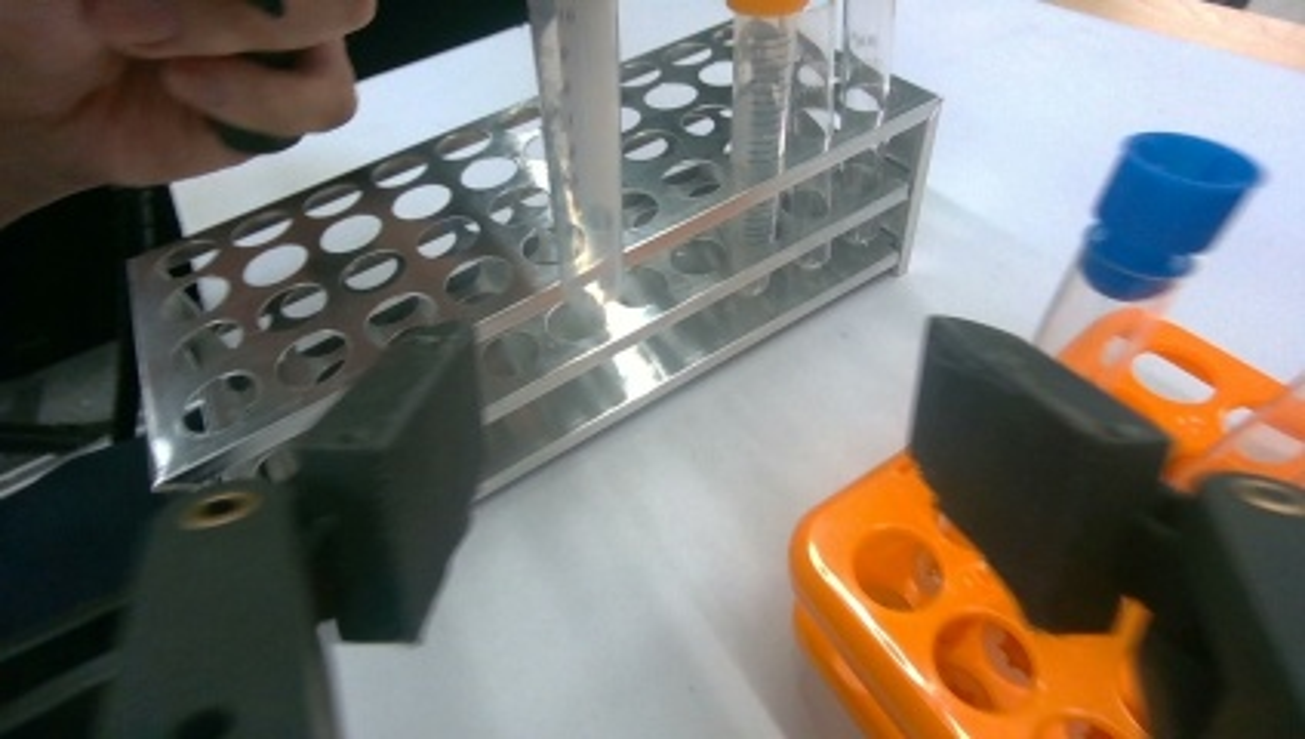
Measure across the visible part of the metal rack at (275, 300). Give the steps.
True size ~ 24.1 cm
Edges: (151, 440), (933, 124)
Apparent size = sqrt((933 - 151)**2 + (440 - 124)**2) = 843 px
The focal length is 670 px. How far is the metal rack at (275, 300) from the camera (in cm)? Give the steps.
Depth = focal length * true size / apparent size = 670 * 24.1 / 843 = 19.2 cm
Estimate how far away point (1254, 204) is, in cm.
26.6
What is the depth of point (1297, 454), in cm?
11.8
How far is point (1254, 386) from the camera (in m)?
0.157
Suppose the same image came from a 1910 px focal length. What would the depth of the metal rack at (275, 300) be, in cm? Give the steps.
Depth = focal length * true size / apparent size = 1910 * 24.1 / 843 = 54.6 cm
